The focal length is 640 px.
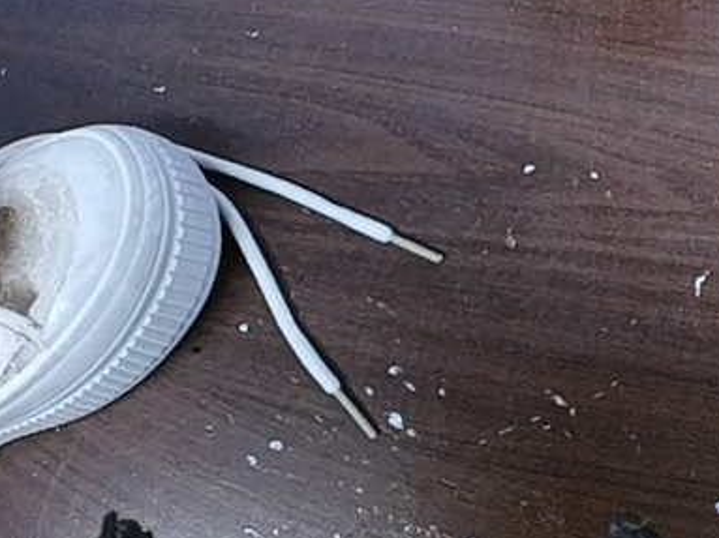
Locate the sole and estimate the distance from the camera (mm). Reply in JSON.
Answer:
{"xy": [158, 315], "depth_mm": 198}

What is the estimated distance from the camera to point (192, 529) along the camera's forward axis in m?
0.199

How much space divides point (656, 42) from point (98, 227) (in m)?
0.200

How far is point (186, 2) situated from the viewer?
10.72 inches

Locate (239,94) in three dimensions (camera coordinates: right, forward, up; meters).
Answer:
(-0.048, 0.246, 0.070)

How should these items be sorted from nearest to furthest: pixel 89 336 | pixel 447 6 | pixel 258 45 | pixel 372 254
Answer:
pixel 89 336, pixel 372 254, pixel 447 6, pixel 258 45

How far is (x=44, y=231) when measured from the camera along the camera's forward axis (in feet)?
0.634

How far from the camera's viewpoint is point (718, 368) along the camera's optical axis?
0.550 ft

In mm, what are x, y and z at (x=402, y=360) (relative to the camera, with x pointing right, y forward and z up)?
(13, 197, -29)

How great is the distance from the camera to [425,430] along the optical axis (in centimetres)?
18.9

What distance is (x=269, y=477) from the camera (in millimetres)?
198

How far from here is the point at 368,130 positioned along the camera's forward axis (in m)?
0.224

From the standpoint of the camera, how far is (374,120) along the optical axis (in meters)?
0.224

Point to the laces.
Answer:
(318, 209)

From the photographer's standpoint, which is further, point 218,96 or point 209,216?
point 218,96

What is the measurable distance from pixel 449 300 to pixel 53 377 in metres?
0.130

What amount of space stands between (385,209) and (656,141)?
3.71 inches

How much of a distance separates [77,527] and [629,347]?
0.203 meters

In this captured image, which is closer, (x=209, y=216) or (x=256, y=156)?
(x=209, y=216)
